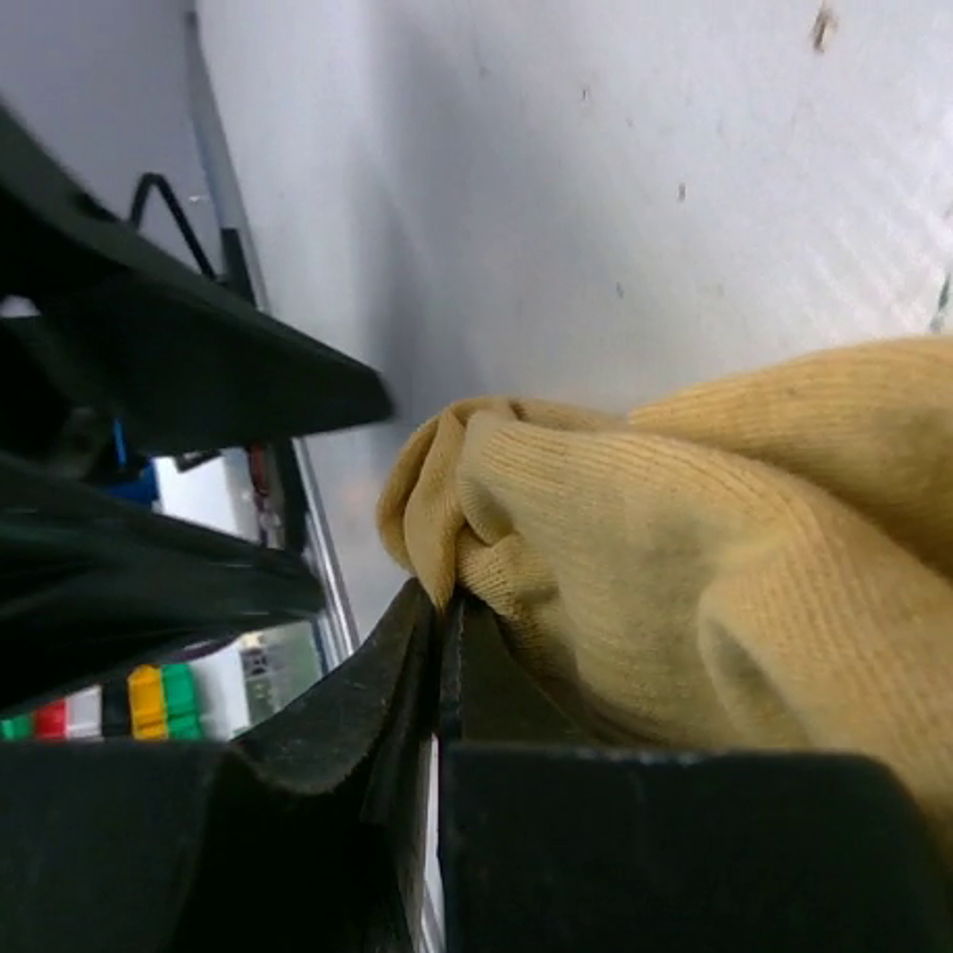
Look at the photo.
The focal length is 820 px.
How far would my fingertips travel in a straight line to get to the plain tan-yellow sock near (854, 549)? 3.7in
